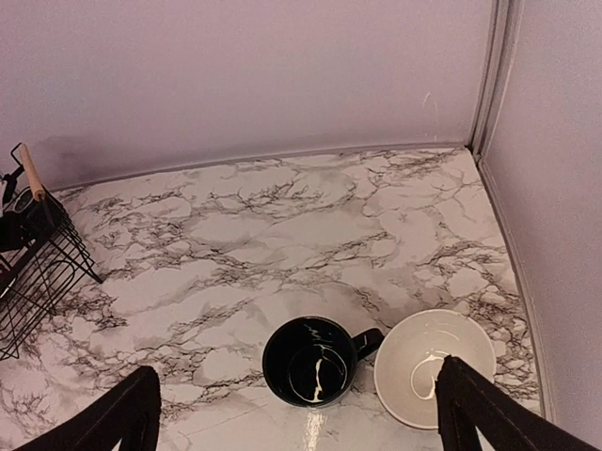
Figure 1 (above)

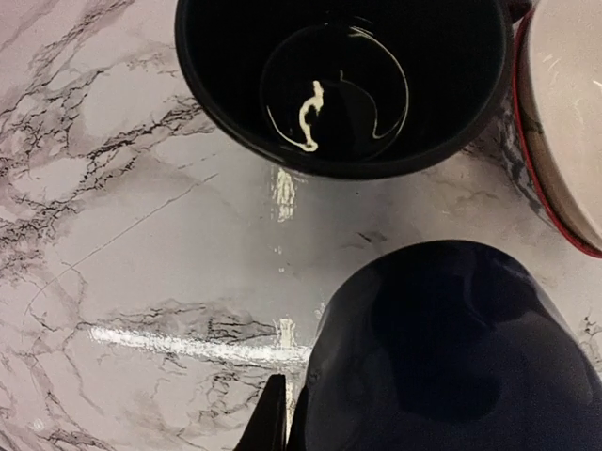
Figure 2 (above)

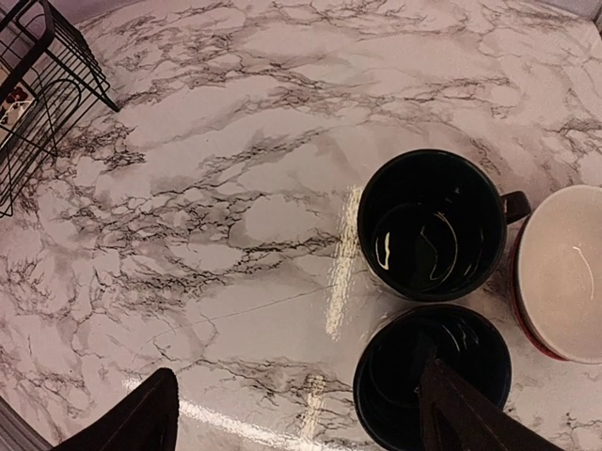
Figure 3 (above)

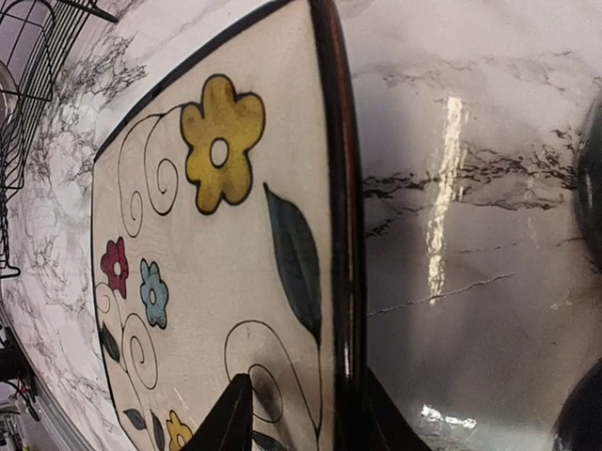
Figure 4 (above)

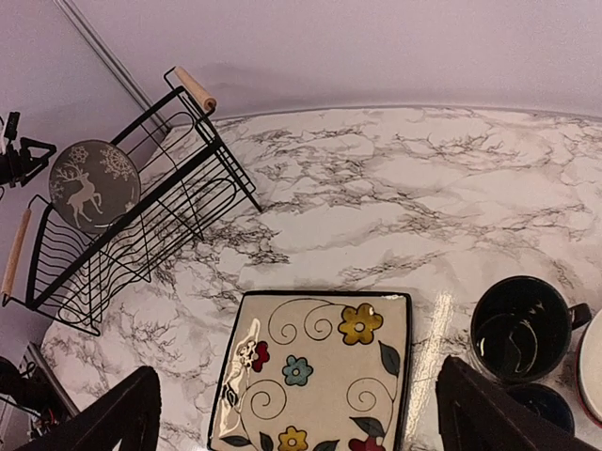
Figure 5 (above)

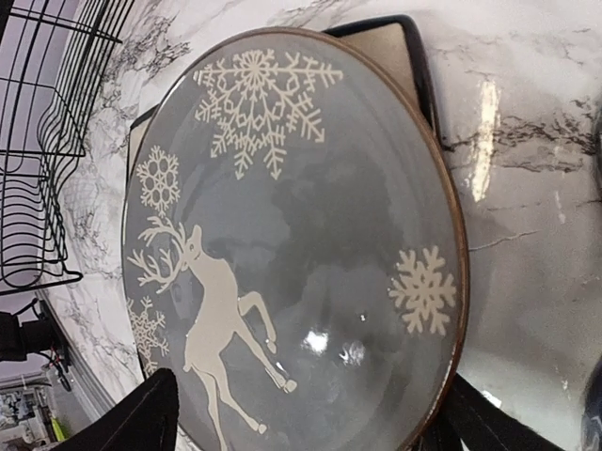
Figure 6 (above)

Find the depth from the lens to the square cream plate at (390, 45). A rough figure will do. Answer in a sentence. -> From where the picture was taken, the square cream plate at (390, 45) is about 11 cm away.
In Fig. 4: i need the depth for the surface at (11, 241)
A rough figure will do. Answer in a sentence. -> The distance from the camera to the surface at (11, 241) is 42 cm.
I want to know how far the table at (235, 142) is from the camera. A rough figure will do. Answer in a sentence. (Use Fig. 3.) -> The distance between the lens and the table at (235, 142) is 31 cm.
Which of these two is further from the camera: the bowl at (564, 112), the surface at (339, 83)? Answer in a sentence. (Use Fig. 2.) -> Of the bowl at (564, 112) and the surface at (339, 83), the camera is farther from the surface at (339, 83).
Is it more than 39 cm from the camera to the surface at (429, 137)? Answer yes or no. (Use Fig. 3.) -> No
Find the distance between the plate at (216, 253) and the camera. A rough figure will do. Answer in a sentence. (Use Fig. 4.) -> The distance from the camera to the plate at (216, 253) is 11 cm.
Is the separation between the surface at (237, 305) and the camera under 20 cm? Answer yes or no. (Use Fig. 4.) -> Yes
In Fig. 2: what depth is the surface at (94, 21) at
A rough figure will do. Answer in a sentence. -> The camera sees the surface at (94, 21) at a depth of 15 cm.
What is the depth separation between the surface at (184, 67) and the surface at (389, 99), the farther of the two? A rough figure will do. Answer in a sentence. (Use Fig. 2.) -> The depth offset of the surface at (389, 99) relative to the surface at (184, 67) is 7 cm.
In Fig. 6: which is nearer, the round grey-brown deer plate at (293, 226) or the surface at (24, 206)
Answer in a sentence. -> Of the round grey-brown deer plate at (293, 226) and the surface at (24, 206), nearest the camera position is the round grey-brown deer plate at (293, 226).
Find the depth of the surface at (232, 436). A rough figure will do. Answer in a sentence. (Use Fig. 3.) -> The camera sees the surface at (232, 436) at a depth of 24 cm.
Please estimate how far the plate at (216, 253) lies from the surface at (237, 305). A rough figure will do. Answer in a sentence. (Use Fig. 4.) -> The 3D distance between the plate at (216, 253) and the surface at (237, 305) comes to 2 cm.
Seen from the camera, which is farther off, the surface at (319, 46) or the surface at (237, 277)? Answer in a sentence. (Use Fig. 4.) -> Of the surface at (319, 46) and the surface at (237, 277), the one with the larger depth is the surface at (237, 277).
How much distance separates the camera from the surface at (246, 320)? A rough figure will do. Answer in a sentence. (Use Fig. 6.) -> Along the camera's viewing axis, the surface at (246, 320) is 15 cm out.
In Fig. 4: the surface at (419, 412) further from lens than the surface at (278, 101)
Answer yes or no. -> Yes
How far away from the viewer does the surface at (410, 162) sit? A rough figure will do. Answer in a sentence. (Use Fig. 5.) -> Along the camera's viewing axis, the surface at (410, 162) is 45 cm out.
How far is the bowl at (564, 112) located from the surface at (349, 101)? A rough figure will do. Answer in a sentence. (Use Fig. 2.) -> The direct distance between the bowl at (564, 112) and the surface at (349, 101) works out to 9 cm.
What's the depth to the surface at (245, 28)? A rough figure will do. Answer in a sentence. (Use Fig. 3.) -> From where the picture was taken, the surface at (245, 28) is about 36 cm away.
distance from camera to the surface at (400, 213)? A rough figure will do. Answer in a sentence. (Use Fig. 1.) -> Looking through the camera, the surface at (400, 213) is about 46 cm away.
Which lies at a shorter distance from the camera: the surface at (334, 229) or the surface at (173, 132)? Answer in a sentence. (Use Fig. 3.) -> Looking at the surface at (334, 229) and the surface at (173, 132), what sits nearer the lens is the surface at (334, 229).
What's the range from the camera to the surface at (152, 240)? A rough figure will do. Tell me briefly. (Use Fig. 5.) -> The surface at (152, 240) sits 59 cm from the camera.
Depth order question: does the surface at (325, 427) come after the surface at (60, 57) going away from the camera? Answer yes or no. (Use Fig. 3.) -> No
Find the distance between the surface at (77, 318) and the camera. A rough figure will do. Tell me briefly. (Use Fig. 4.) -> The surface at (77, 318) sits 25 cm from the camera.
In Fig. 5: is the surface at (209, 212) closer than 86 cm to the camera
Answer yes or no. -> Yes
